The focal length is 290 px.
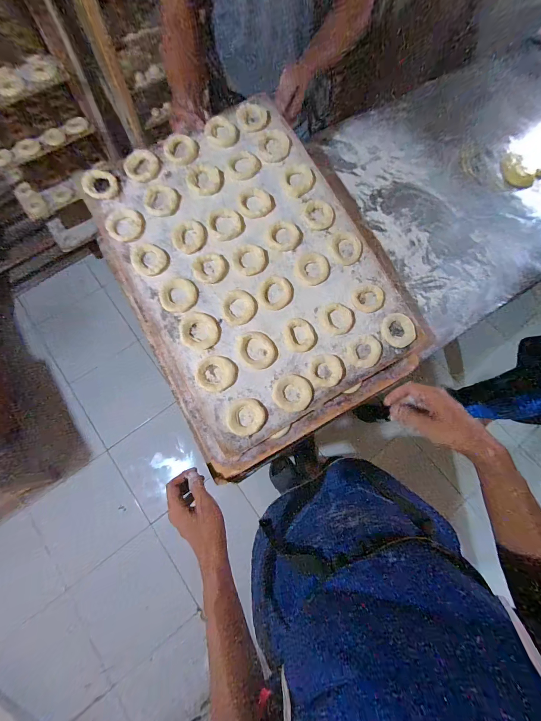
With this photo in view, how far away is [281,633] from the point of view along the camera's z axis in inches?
16.45

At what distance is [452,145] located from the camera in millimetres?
780

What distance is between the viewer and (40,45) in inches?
39.19

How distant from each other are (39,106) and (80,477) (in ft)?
5.067

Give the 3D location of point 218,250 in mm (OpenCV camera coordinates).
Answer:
(-96, -202, 536)

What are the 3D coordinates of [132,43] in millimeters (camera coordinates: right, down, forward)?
(-515, -1186, 1089)

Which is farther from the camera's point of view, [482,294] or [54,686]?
[54,686]

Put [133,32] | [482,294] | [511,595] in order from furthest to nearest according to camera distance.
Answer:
[133,32], [482,294], [511,595]

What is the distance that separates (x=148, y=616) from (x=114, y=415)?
950mm

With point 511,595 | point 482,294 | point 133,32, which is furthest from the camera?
point 133,32

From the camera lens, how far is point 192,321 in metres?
0.516

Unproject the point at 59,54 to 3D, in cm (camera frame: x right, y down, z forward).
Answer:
(-74.7, -108.3, 103.0)

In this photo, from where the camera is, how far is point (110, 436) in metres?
1.431

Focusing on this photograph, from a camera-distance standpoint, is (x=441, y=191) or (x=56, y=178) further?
(x=56, y=178)

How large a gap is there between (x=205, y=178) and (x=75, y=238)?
1290 mm

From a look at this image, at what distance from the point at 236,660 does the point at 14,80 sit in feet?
5.648

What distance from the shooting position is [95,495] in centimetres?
140.3

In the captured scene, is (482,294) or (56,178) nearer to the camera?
(482,294)

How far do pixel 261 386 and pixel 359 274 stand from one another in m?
0.277

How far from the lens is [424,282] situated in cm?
65.2

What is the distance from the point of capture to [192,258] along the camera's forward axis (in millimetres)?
535

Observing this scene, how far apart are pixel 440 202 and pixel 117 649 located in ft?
6.866

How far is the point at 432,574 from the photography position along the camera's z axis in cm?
42.3
